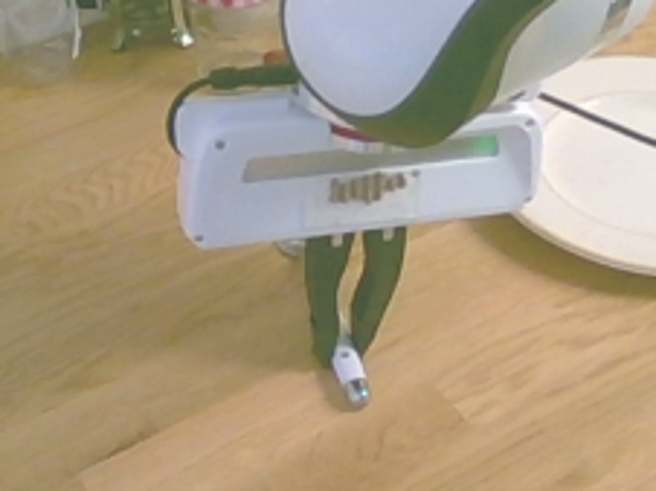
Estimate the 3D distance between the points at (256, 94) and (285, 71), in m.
0.02
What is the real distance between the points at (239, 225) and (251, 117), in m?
0.06
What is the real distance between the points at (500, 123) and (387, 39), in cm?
20.9
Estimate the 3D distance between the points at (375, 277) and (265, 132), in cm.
12.5
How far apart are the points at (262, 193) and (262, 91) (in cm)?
5.3
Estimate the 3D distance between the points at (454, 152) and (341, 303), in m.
0.11
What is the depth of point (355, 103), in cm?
41.9
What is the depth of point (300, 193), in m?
0.59
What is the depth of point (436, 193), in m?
0.62
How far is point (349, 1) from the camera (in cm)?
40.3
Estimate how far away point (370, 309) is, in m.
0.66
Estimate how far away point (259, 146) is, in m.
0.57
